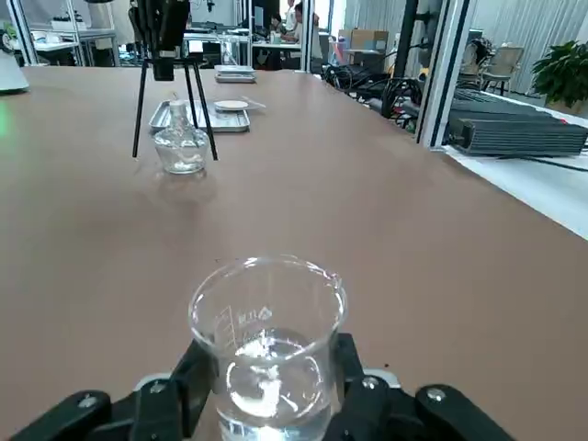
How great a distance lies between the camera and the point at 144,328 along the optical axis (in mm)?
257

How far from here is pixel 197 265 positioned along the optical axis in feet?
1.069

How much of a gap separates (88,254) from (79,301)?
0.220 feet

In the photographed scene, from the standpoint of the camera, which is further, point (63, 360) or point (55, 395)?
point (63, 360)

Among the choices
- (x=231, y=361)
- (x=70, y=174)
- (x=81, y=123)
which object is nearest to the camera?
(x=231, y=361)

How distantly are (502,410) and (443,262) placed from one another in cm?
15.9

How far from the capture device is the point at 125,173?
1.668ft

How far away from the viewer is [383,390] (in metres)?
0.101

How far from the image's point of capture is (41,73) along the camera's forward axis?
127.4 cm

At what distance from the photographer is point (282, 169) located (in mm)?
552

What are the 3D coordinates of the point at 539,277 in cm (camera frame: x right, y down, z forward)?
(23.6, 5.3, 34.0)

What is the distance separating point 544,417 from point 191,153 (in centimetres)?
46.8

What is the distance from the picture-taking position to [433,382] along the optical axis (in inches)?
9.06

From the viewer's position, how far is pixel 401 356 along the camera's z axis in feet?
0.811

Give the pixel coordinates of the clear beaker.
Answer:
(267, 344)

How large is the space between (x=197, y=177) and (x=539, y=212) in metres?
0.468

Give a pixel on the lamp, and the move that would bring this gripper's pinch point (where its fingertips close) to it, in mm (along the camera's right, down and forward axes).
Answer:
[181,148], offset (-149, -157, 336)

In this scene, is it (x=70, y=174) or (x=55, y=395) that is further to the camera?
(x=70, y=174)

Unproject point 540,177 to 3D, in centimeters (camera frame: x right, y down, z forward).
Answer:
(42.3, -7.7, 60.7)
